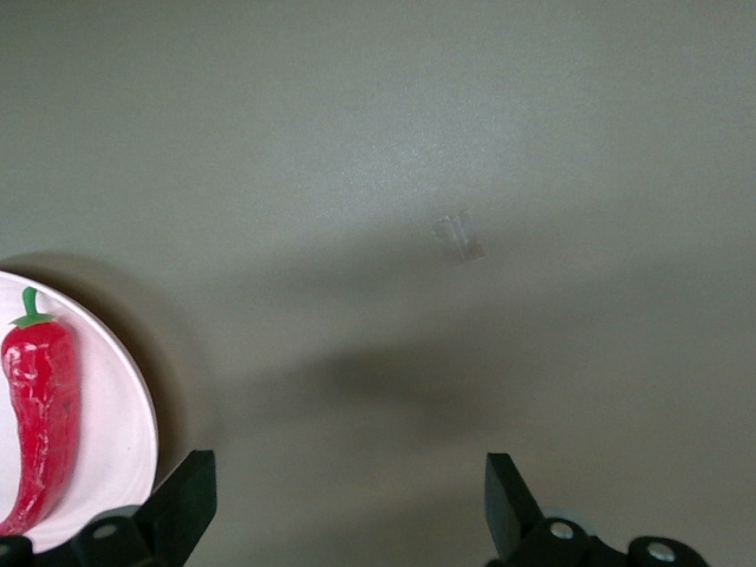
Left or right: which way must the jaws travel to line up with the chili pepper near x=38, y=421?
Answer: left
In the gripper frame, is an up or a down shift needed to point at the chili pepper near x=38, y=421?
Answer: down
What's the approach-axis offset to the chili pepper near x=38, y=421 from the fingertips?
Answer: 9.0 cm
